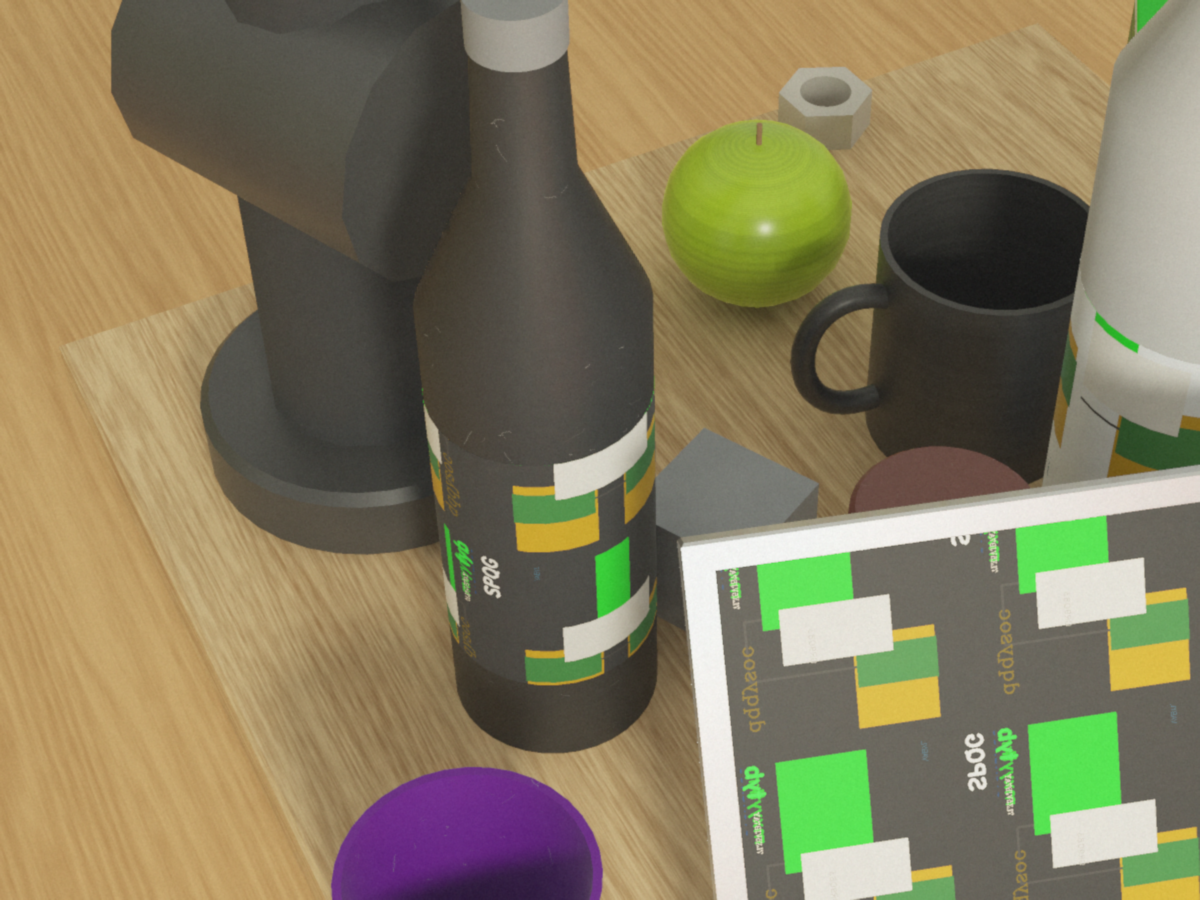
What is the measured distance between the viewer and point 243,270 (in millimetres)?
2024

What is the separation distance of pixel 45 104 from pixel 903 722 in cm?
174.6

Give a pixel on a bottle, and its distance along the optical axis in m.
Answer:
(539,410), 0.675 m

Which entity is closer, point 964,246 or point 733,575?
point 733,575

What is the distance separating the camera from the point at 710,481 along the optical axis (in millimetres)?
822

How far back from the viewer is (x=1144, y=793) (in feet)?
2.18

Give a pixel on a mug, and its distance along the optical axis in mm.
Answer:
(953, 347), 835 mm

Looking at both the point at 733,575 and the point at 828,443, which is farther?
the point at 828,443

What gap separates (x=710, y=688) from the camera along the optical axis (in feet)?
2.10

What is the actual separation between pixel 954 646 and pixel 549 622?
0.516 ft

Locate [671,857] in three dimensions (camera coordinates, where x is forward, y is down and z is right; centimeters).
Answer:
(76.6, 14.2, 2.5)

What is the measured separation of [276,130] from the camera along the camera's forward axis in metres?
0.74

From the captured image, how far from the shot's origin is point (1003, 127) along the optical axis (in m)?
1.05

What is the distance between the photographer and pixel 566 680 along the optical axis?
77.0 centimetres

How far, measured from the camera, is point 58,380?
192.6 cm

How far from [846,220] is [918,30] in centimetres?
138.7

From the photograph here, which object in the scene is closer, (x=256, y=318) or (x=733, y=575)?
(x=733, y=575)

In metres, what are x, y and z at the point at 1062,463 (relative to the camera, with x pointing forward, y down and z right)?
(0.787, 0.005, 0.166)

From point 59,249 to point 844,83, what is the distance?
118.0 centimetres
